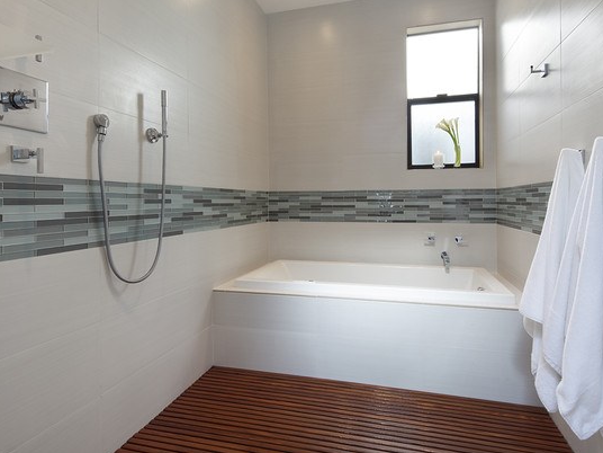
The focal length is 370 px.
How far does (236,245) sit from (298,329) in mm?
860

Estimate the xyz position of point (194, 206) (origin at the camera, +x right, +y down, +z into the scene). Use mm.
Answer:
(-652, -121, 2306)

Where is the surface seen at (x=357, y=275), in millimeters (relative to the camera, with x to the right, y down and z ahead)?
(470, 409, 3090)

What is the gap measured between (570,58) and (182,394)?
8.50ft

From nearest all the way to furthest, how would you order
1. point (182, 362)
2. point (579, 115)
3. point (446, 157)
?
point (579, 115) → point (182, 362) → point (446, 157)

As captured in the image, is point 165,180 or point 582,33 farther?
point 165,180

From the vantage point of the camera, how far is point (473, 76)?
299 cm

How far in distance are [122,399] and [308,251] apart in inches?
74.7

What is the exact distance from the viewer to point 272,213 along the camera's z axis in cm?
343

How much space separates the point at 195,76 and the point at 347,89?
135 cm

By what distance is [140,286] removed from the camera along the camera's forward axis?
187cm

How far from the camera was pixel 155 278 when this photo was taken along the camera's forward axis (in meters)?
1.99

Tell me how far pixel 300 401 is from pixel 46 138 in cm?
173

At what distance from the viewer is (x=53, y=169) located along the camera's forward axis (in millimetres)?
1420

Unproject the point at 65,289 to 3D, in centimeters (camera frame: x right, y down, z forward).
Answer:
(-90, 24, 148)

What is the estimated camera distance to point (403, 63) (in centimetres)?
301

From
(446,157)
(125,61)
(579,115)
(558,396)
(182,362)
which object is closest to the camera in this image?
(558,396)

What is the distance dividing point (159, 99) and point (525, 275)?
7.52 feet

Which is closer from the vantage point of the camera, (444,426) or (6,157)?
(6,157)

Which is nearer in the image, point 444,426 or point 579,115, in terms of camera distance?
point 579,115

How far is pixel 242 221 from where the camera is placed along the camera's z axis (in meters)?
2.94

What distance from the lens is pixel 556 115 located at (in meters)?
1.68

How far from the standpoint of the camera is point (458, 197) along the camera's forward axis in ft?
9.65
